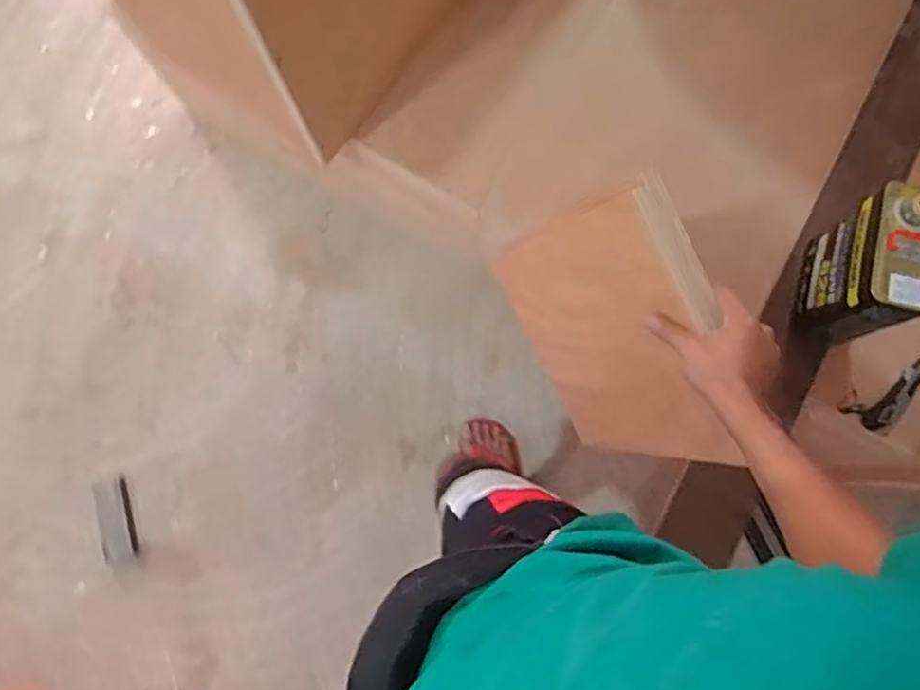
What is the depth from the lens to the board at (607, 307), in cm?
83.0
